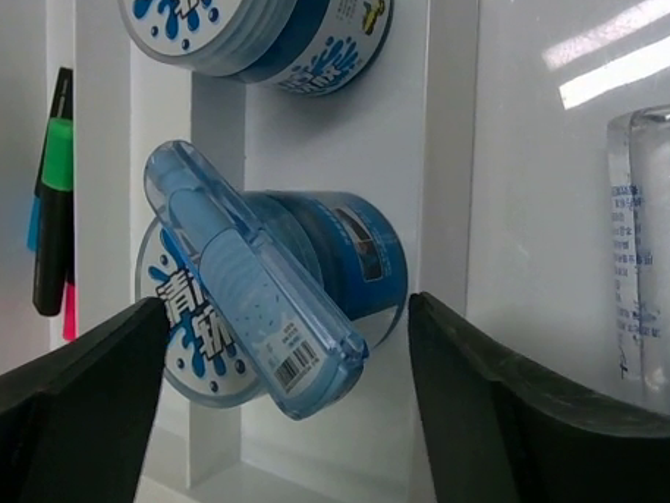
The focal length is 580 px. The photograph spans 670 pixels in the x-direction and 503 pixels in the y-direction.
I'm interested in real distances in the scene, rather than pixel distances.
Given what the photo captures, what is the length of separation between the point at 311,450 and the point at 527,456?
0.184 meters

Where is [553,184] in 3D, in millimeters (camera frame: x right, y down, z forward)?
(67, -21, 181)

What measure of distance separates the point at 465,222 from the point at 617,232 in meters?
0.051

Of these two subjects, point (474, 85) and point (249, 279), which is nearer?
point (249, 279)

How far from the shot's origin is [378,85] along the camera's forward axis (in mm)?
210

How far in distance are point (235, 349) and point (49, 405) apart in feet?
0.278

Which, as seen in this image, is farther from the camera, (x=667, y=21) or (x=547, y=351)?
(x=547, y=351)

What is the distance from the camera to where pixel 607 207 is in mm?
173

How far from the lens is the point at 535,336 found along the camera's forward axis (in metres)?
0.188

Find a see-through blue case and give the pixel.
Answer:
[254, 279]

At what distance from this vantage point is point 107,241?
285mm

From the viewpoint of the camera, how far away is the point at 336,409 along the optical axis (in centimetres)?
23.3

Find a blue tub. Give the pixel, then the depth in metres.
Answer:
(356,250), 0.186 metres

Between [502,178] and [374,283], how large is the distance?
0.054 m

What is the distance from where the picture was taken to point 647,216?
0.474 feet

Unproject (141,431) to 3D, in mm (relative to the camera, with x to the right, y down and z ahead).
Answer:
(-41, 38, 122)

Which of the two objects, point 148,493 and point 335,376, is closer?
point 335,376

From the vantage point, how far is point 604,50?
0.170 meters

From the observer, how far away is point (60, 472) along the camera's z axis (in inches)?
3.30
